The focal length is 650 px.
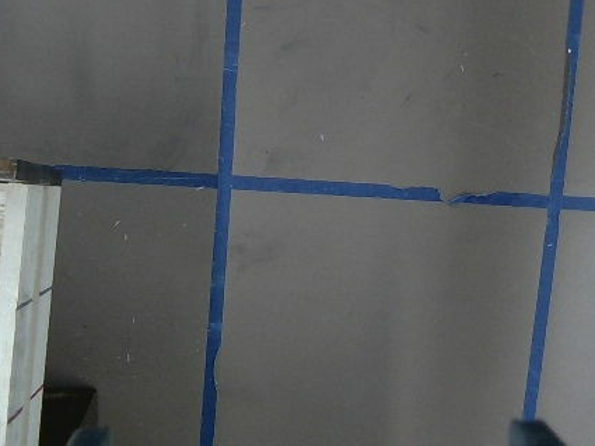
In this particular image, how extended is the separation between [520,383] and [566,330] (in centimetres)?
5.2

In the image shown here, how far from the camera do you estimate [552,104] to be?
1.544 feet

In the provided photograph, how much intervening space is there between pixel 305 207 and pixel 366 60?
0.362 ft

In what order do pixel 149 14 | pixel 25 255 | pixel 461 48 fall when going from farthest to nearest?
pixel 461 48, pixel 149 14, pixel 25 255

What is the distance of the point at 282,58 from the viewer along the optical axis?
44.4 cm

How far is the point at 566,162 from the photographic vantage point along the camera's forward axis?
0.479 meters

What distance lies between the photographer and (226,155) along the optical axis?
45.0cm

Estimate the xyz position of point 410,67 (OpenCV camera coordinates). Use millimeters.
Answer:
(79, -108, 455)

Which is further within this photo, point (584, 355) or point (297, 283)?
point (584, 355)

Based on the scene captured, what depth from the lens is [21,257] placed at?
28.5 centimetres

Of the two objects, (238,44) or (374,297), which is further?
(374,297)

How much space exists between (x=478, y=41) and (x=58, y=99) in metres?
0.293

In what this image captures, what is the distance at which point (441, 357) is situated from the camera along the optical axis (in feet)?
1.608

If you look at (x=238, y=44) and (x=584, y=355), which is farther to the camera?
(x=584, y=355)

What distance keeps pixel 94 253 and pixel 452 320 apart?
26.3cm

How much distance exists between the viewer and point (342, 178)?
46.2cm

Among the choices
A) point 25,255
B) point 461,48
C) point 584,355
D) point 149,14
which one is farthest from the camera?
point 584,355

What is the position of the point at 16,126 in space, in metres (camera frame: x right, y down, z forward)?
(-0.192, -0.066, 0.430)

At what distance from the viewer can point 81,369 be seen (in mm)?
460

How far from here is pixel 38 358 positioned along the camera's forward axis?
12.88 inches

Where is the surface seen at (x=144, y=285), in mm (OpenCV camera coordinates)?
(-108, 45, 457)

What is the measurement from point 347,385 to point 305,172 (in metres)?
0.160

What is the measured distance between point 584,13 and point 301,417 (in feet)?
1.156
